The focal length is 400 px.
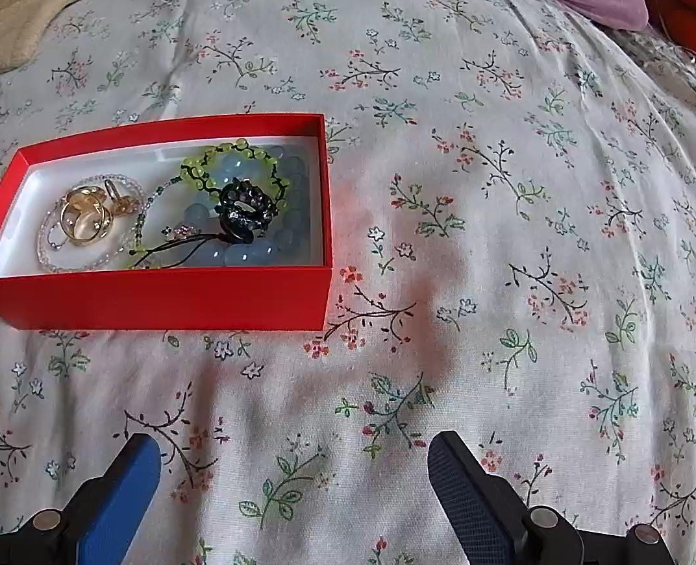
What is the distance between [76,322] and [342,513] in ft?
0.52

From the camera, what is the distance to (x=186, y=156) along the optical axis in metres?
0.19

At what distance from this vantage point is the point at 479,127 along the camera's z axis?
0.26 metres

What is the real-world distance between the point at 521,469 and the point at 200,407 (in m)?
0.15

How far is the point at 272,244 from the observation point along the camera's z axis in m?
0.16

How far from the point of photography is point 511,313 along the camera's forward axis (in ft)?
0.66

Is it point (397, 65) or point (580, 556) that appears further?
point (397, 65)

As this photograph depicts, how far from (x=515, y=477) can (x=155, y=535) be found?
16.7 cm

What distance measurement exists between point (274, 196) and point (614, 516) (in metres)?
0.24

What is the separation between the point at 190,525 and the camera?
139mm

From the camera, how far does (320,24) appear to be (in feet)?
0.95

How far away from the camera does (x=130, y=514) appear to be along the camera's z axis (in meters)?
0.07

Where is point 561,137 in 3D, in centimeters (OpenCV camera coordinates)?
(17.0, -11.8, 27.1)

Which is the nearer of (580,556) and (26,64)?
(580,556)

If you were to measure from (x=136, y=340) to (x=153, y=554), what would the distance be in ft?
0.34

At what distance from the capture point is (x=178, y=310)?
16.4 centimetres

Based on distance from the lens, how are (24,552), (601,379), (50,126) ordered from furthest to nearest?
(50,126) > (601,379) > (24,552)

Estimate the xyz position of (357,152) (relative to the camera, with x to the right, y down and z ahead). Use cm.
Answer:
(0.7, -8.3, 24.6)

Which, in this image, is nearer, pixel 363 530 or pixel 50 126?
pixel 363 530

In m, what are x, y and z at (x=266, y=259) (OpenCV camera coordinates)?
(-0.033, -0.010, 0.159)

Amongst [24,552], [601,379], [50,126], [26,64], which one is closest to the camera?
[24,552]

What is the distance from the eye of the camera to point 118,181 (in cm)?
18.2

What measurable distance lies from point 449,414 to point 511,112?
0.770ft
